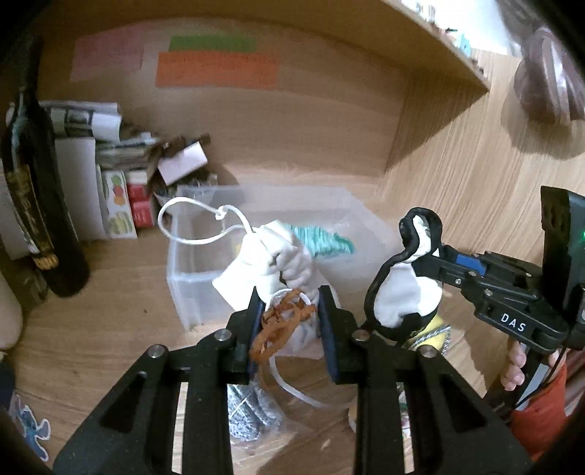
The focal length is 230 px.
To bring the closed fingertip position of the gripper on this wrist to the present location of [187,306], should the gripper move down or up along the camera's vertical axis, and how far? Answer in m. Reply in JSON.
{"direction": "down", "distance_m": 0.025}

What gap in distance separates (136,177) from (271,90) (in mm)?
264

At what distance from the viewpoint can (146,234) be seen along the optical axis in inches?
11.40

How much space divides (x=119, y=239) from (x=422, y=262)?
15.07 inches

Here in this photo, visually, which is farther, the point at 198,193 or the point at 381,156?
the point at 381,156

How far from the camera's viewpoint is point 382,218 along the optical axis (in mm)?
465

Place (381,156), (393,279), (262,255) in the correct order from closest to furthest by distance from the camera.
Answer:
(262,255) < (393,279) < (381,156)

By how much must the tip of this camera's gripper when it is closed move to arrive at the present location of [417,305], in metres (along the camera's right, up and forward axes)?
(0.102, -0.022, 0.024)

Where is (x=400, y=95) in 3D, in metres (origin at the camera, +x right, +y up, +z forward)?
(0.257, 0.334, 0.408)

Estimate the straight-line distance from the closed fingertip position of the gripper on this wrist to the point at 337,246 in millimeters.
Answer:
174

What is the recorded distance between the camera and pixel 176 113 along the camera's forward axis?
0.965 ft

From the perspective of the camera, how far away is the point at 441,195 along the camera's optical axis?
384mm

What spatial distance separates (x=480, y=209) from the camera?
30.1cm

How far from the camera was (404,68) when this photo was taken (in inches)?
13.97

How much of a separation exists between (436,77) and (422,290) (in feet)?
1.520

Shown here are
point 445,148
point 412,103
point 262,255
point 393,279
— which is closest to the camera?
point 262,255

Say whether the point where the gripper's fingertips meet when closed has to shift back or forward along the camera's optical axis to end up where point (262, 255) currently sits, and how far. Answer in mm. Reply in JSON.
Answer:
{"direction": "back", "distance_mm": 24}

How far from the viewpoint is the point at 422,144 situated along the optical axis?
15.93 inches

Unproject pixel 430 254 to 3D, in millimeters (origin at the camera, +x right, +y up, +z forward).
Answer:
(114, -16, 158)

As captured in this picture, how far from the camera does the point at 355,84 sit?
1.208 feet

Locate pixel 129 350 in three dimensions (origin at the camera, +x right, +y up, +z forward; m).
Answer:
(-0.153, -0.109, 0.149)

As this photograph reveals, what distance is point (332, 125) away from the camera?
0.416 metres

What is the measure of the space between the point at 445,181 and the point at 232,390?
48.3 cm

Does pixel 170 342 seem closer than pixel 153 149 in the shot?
Yes

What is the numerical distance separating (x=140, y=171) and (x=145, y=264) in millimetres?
121

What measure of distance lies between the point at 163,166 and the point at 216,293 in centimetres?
21.7

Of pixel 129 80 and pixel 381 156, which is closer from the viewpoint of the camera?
pixel 129 80
